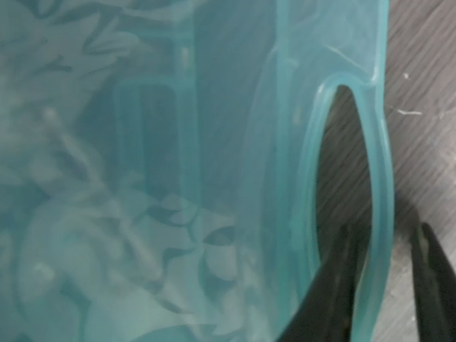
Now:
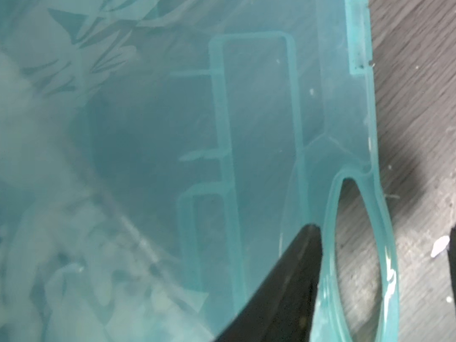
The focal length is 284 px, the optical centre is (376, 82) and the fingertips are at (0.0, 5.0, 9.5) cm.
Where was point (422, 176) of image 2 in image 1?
[449, 84]
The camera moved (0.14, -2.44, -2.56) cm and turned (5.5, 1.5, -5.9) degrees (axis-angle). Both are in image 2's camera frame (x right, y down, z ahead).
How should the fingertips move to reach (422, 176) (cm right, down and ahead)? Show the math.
Same point in image 1: (449, 84)
Lens distortion: small, but non-square pixels can throw off triangulation
Depth by eye ~ 11.5 cm
Right of the camera ~ 1.8 cm
Down from the camera ~ 3.5 cm
From the fingertips = (right, down, depth) - fingertips = (1.8, 3.5, 11.5) - (0.0, 5.0, 9.5) = (1.8, -1.5, 2.0) cm
If I closed now, would that point be between the fingertips? no
